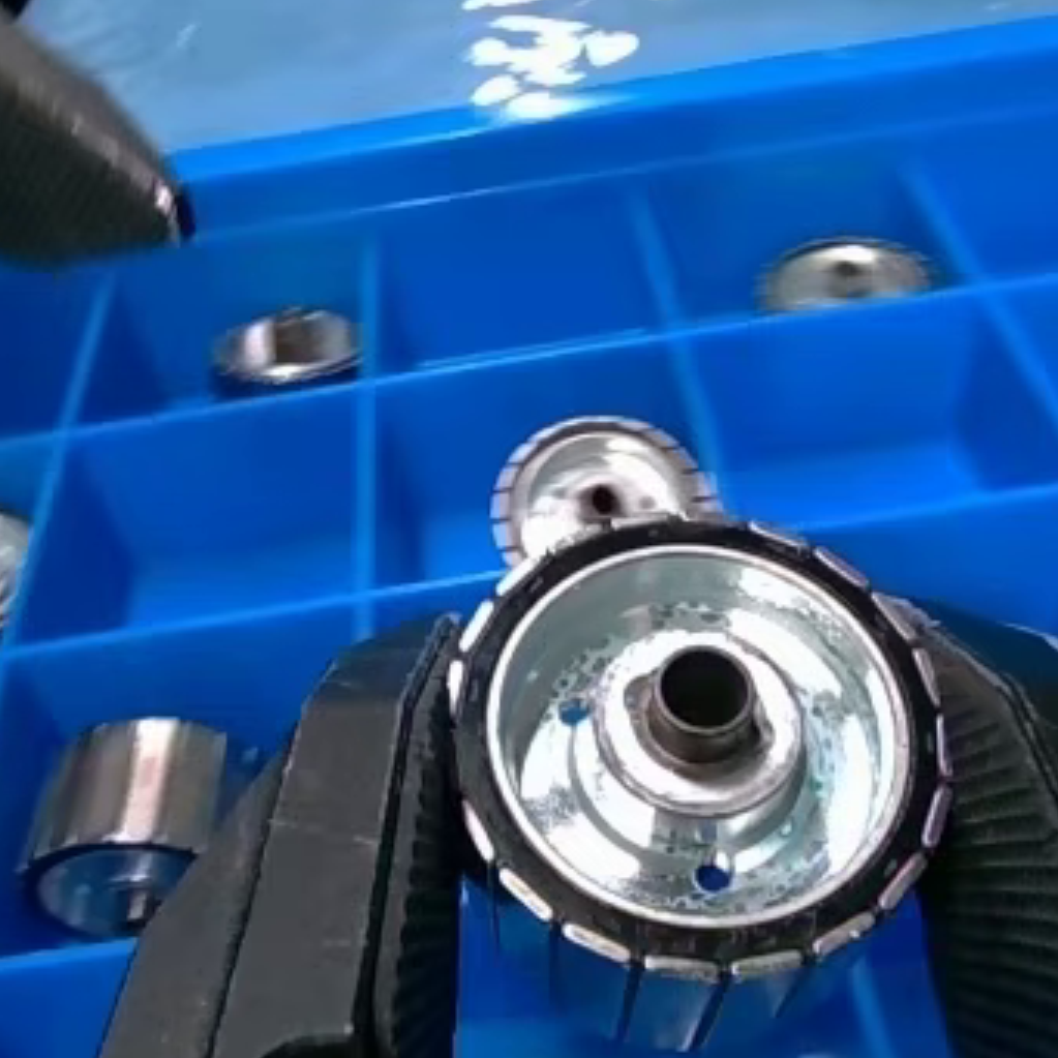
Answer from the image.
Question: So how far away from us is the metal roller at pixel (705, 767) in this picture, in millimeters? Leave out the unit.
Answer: 81

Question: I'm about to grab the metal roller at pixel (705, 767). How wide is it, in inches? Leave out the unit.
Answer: 1.3

